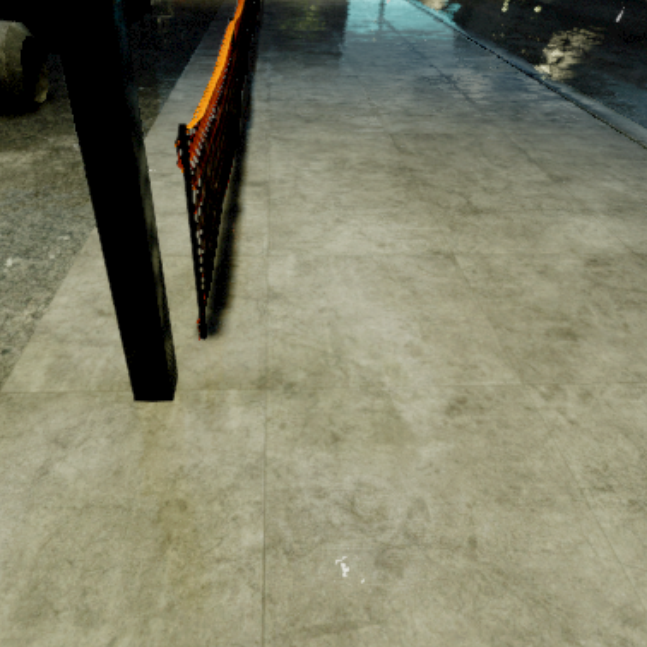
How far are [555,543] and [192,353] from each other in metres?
1.80

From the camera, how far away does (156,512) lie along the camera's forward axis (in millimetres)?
2086

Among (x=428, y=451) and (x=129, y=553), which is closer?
(x=129, y=553)

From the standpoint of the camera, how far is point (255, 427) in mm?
2442

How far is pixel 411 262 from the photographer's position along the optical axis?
11.9 ft

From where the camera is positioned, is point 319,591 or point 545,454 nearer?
point 319,591

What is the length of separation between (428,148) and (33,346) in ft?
13.4

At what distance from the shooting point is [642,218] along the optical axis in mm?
4275

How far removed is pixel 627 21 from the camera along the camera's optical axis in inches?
561

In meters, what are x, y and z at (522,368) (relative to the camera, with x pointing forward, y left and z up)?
(2.84, -0.99, -0.22)

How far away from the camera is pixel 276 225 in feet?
13.0

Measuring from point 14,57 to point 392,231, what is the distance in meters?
5.04

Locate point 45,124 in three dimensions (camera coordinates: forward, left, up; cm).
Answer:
(602, 322, 231)

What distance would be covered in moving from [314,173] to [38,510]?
11.5 feet

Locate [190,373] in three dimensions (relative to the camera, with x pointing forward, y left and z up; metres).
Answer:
(2.68, 0.66, -0.24)

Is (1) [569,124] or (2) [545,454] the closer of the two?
(2) [545,454]

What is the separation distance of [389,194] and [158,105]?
3903 mm

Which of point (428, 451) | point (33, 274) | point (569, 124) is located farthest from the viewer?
point (569, 124)

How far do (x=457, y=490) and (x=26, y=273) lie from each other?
9.97 ft

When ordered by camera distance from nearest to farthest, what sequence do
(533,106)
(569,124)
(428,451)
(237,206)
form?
(428,451) < (237,206) < (569,124) < (533,106)

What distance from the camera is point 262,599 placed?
6.11 ft

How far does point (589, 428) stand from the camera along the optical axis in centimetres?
254

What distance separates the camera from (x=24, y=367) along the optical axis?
8.74ft
